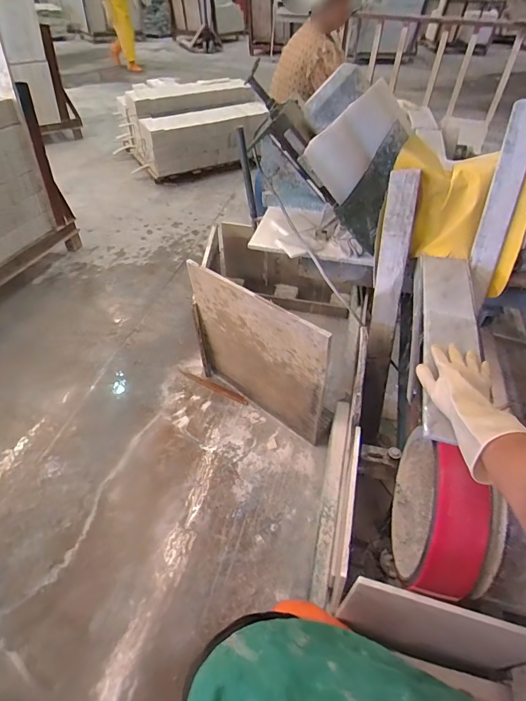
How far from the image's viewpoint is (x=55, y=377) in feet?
5.423

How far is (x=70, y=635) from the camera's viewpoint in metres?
1.007

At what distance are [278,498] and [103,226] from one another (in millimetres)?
1987

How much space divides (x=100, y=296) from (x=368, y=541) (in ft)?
5.448

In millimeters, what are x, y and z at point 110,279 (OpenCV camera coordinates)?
(-822, -380, 2035)

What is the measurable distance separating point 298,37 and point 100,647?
87.59 inches

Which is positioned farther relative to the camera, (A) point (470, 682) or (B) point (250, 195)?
(B) point (250, 195)

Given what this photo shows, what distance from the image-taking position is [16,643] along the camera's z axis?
101.1 centimetres

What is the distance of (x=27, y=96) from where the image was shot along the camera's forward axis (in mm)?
1684

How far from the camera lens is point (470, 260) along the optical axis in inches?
34.71

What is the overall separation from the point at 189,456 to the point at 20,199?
1.481m

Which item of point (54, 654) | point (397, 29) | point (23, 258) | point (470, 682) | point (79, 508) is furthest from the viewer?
point (397, 29)

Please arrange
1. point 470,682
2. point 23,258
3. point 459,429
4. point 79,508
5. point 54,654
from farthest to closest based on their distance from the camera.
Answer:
point 23,258
point 79,508
point 54,654
point 470,682
point 459,429

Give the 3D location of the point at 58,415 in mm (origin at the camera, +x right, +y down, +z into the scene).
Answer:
(-820, 259, 1513)

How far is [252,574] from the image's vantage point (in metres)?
1.118

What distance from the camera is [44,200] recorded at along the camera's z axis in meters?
1.910

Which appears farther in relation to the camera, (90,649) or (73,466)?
(73,466)

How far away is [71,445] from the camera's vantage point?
1417 mm

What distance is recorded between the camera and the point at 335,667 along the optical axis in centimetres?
43.3

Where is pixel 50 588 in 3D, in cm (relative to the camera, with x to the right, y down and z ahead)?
(-60.8, 68.2, 108.2)

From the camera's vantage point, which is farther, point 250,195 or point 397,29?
point 397,29

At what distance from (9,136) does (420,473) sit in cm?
206.5

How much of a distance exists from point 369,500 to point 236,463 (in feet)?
1.545
